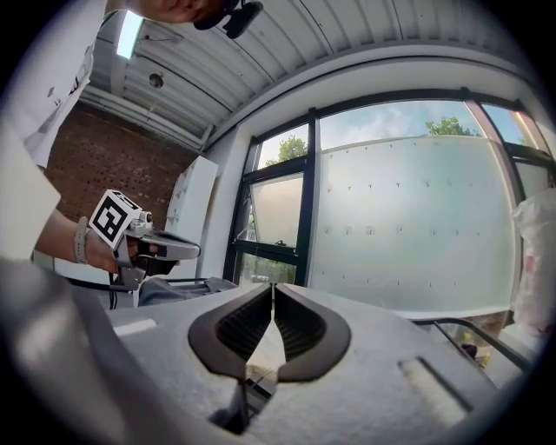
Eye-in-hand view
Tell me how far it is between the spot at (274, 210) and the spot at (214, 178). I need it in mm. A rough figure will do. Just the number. 748
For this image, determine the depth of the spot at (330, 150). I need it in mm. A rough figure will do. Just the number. 1030
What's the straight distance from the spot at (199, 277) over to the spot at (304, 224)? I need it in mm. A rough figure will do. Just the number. 1176
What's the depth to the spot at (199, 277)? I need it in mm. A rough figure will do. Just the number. 1193
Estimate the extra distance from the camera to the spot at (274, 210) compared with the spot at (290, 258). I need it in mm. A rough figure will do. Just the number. 421
